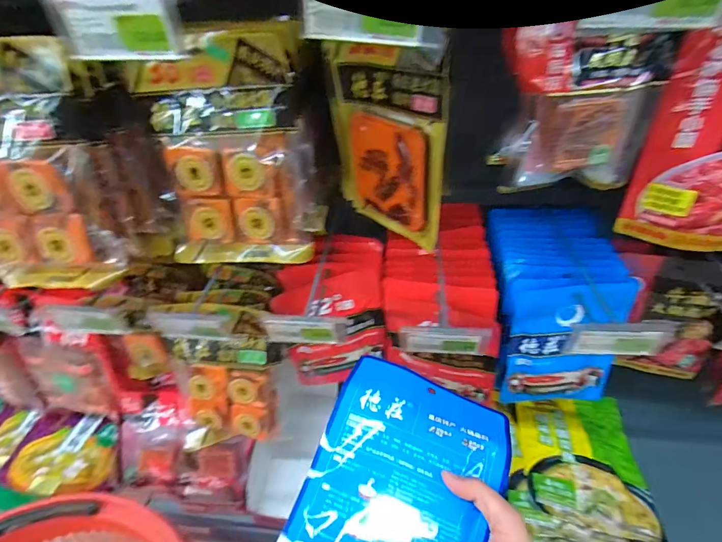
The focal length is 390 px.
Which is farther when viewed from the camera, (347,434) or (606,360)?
(606,360)

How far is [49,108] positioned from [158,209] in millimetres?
167

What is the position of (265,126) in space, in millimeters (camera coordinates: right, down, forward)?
(-100, -151, 404)

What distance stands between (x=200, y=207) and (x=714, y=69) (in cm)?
54.6

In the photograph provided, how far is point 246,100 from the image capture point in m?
0.398

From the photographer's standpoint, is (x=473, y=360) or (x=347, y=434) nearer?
(x=347, y=434)

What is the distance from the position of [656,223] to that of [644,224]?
1.2 centimetres

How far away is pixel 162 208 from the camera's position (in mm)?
507

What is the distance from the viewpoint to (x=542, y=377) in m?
0.567

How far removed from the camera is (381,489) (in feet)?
1.025

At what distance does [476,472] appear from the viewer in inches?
12.67

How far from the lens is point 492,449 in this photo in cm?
33.4

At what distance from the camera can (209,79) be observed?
0.396 meters

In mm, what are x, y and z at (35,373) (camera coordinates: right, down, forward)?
(-534, 168, 635)

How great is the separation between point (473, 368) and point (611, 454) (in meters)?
0.350

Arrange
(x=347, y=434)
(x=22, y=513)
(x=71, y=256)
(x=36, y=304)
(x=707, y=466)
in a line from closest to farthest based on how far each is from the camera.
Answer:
(x=347, y=434)
(x=71, y=256)
(x=22, y=513)
(x=36, y=304)
(x=707, y=466)

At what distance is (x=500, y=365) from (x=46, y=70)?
24.33 inches

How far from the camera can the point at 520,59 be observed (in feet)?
1.106

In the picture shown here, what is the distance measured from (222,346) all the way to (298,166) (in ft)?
0.880

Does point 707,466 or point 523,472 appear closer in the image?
point 523,472

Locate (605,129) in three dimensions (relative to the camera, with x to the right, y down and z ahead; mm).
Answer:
(223, -129, 353)

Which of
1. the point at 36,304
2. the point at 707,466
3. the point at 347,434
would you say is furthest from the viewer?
the point at 707,466

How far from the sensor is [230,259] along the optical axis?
494mm
